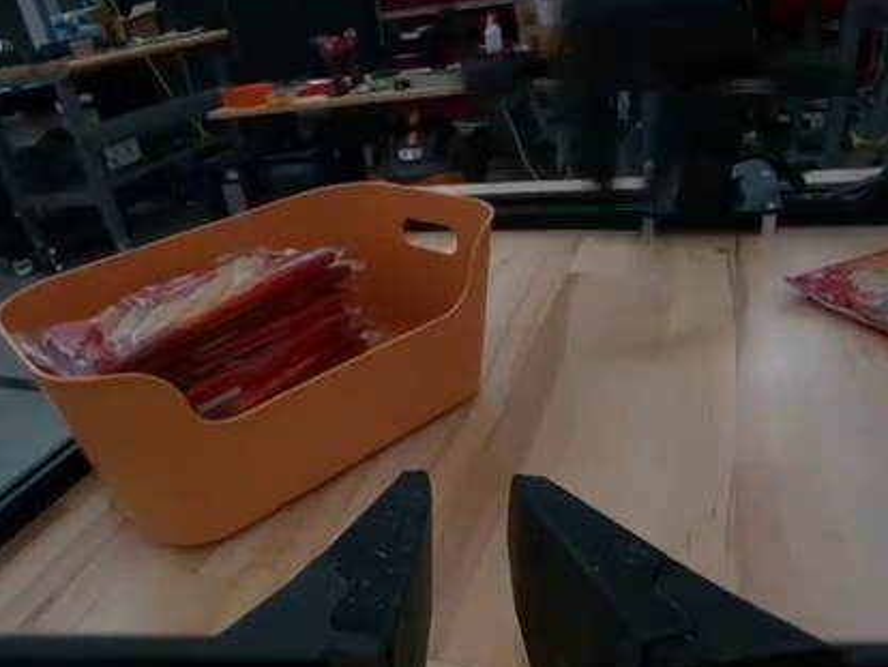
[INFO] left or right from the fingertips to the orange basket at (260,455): Left
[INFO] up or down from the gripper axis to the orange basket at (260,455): Down
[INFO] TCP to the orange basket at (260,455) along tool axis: 0.229 meters
